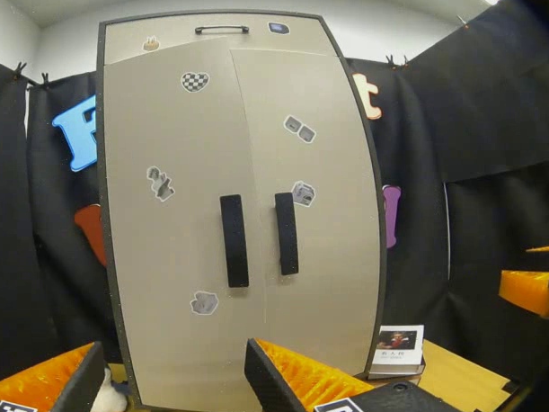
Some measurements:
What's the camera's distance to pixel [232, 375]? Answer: Its depth is about 0.438 m.
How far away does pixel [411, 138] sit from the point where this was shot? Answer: Looks like 1.204 m.
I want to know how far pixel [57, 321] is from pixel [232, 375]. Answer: 1.086 m or so.
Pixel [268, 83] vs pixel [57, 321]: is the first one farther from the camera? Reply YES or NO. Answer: NO
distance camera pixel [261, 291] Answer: It's roughly 0.438 m from the lens.
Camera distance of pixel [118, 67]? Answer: It's roughly 0.459 m from the lens.
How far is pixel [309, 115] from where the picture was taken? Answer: About 0.499 m from the camera.
